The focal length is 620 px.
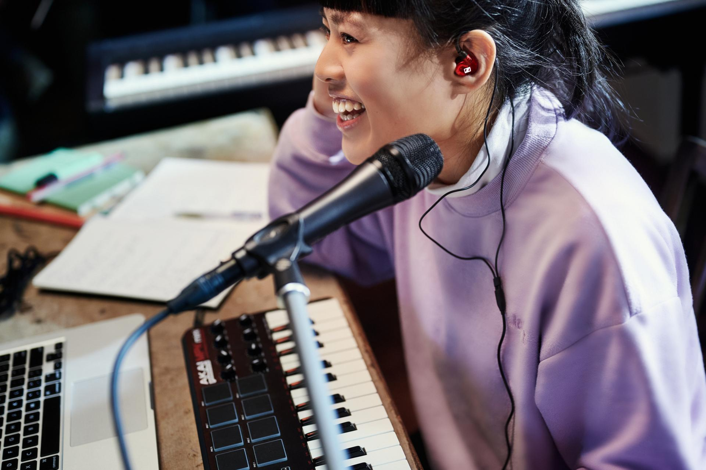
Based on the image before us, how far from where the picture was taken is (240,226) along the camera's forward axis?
3.79ft

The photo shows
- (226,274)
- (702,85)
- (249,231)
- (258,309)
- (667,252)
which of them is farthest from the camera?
(702,85)

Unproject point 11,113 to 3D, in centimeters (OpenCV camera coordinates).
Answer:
(-153, -54, 277)

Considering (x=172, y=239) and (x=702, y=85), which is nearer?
(x=172, y=239)

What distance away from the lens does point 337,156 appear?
1.06 m

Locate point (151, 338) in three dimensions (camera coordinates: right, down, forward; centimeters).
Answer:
(-30, 15, 91)

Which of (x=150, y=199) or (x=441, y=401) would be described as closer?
(x=441, y=401)

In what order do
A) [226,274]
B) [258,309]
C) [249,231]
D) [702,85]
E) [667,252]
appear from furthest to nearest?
1. [702,85]
2. [249,231]
3. [258,309]
4. [667,252]
5. [226,274]

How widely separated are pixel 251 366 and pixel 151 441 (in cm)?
15

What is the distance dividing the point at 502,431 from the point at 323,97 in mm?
590

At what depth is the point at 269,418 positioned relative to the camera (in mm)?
750

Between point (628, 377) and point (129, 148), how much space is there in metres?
1.19

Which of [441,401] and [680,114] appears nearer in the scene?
[441,401]

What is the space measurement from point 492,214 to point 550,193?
94 mm

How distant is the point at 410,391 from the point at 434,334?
270 millimetres

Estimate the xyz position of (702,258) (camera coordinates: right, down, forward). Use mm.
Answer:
(578, 39, 1022)

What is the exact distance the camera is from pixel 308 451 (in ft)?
2.32

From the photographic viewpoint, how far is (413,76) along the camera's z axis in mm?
764

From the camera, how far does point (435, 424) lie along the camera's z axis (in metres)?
1.03

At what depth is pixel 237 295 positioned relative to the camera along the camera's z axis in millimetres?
1000

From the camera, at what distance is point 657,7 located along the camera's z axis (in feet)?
6.11

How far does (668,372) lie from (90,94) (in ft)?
5.40

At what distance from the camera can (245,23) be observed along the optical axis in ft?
6.76
